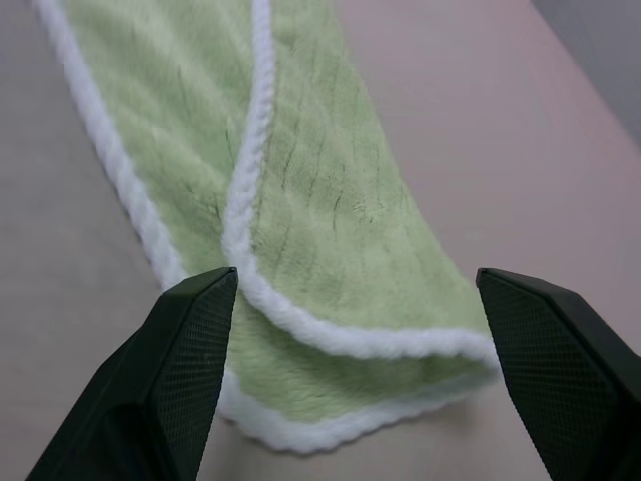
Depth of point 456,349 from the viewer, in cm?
About 13.4 cm.

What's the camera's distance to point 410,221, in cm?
Roughly 18.2 cm from the viewpoint.

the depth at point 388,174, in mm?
188 mm from the camera.

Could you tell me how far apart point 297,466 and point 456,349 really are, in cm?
The distance is about 6.4 cm.

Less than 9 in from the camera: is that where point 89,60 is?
yep

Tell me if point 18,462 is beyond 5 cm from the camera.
yep

